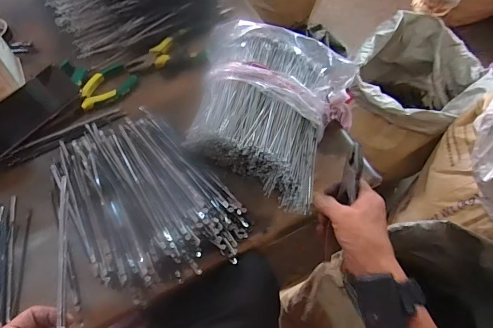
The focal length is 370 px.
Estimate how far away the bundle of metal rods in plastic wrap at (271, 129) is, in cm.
51.0
